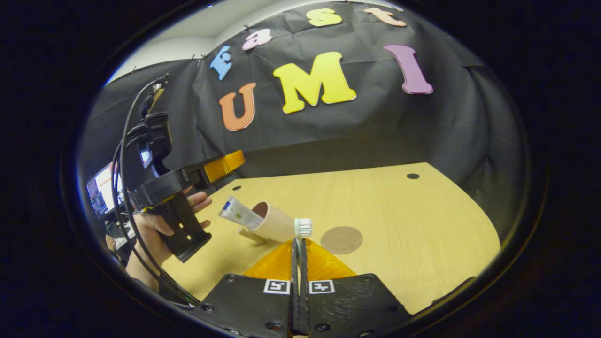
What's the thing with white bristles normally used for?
It's normally used for brushing teeth.
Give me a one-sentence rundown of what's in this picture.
A fisheye view over a light wood table shows a gripper holding a toothbrush near a tipped-over cup with a tube in it, with a hand and another device at the left and colorful letters on a black backdrop.
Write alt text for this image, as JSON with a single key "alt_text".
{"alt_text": "Fisheye view of a gripper over a wooden table with a toothbrush, a tipped cup and colorful letters on a black backdrop"}
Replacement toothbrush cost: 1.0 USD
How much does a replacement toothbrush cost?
A replacement toothbrush costs 1.0 USD.
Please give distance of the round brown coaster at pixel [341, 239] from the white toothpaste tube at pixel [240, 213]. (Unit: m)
0.219 metres
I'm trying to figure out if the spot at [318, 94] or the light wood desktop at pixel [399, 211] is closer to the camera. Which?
the light wood desktop at pixel [399, 211]
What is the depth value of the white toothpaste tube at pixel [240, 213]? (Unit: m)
0.255 metres
